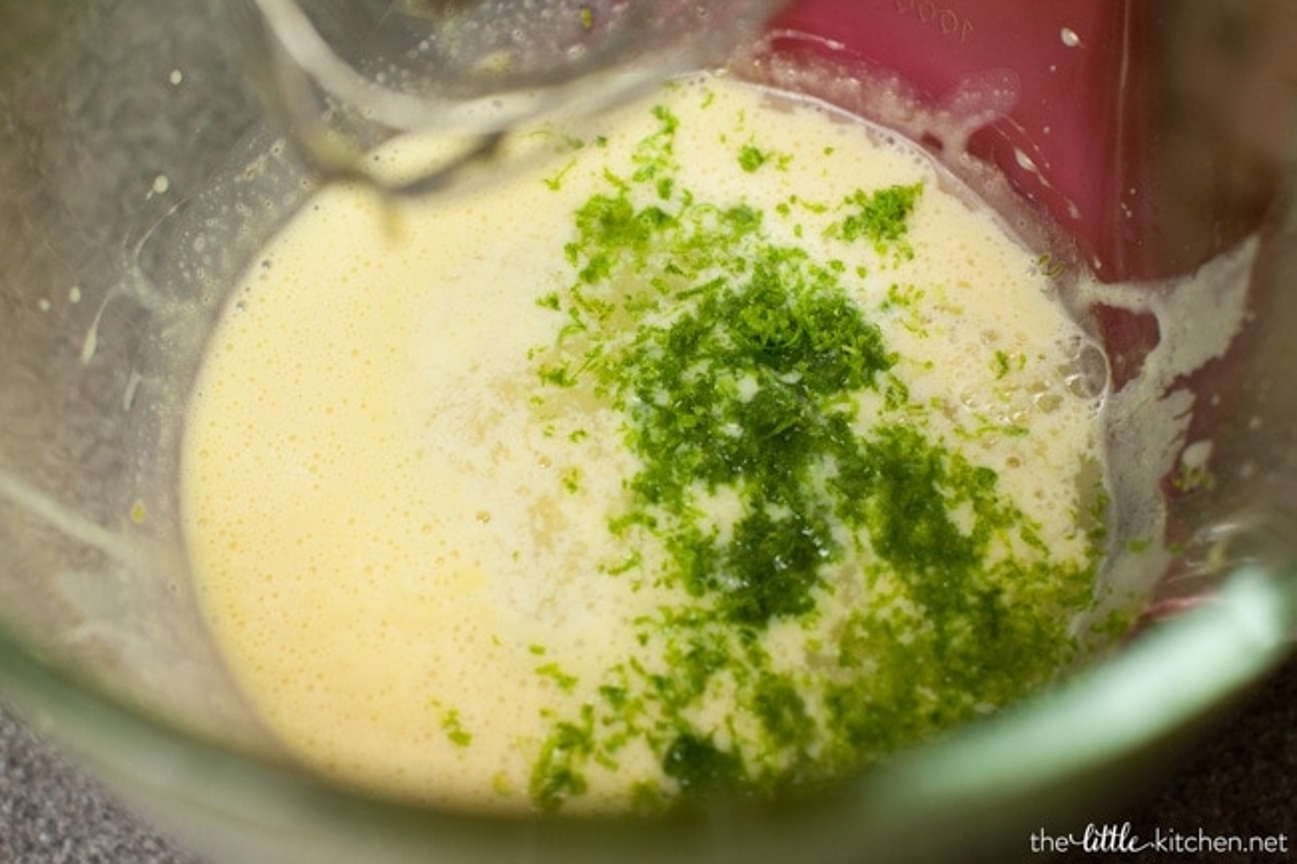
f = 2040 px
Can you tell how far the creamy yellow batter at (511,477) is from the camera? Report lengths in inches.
12.2

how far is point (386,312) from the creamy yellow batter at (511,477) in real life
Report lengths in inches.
1.6

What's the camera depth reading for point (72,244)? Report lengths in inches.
12.0

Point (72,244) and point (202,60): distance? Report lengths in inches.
1.6

